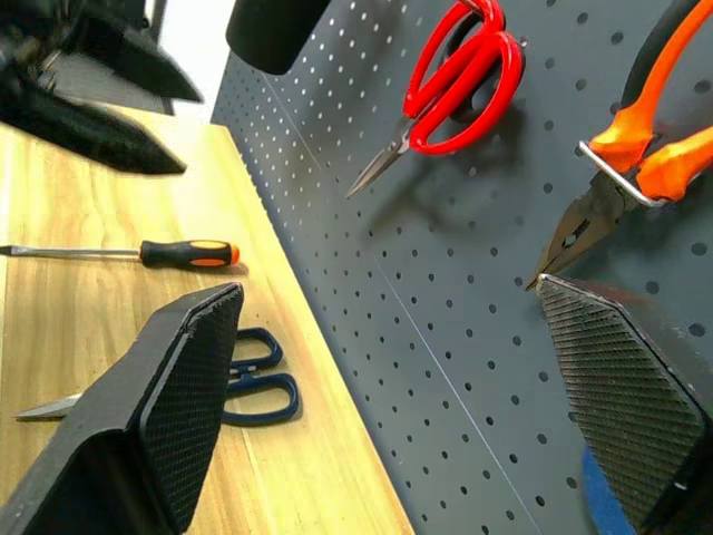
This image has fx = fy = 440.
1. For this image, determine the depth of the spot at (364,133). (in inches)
14.4 in
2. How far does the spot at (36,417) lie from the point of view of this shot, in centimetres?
25.8 cm
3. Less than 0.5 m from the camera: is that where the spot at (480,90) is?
Yes
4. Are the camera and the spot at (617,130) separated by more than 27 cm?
No
